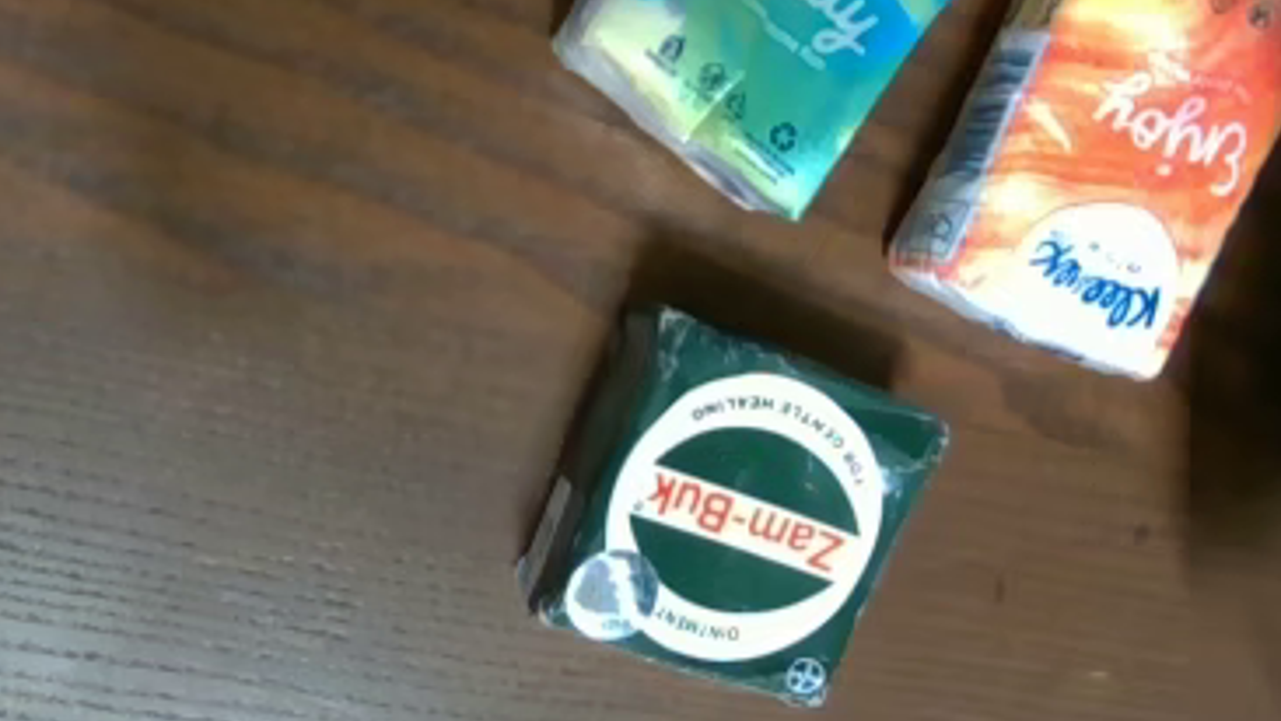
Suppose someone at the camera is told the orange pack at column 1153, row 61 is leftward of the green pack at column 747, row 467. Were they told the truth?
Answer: no
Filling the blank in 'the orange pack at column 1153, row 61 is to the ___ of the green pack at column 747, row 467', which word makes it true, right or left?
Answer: right
